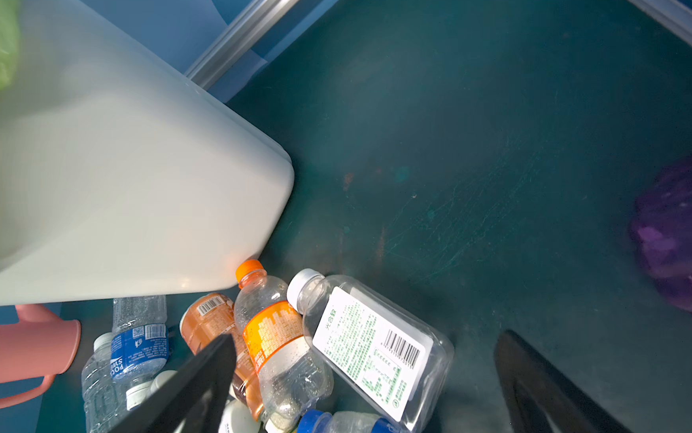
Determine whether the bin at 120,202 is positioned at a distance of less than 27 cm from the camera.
yes

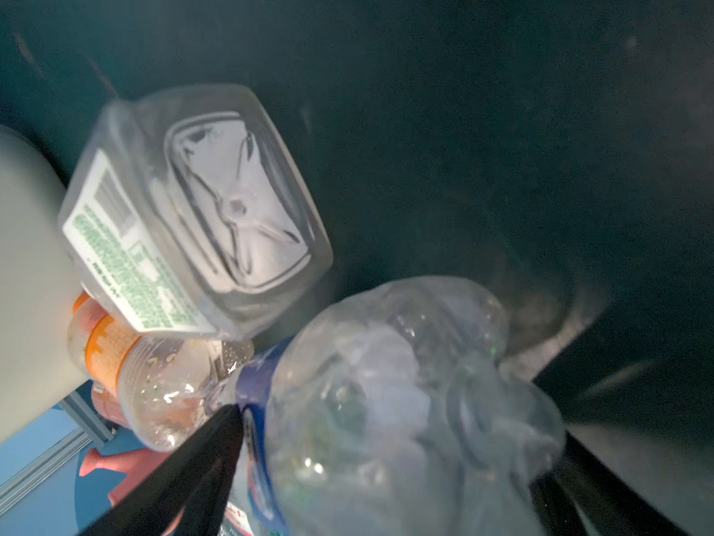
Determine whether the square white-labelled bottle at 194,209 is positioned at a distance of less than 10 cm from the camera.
yes

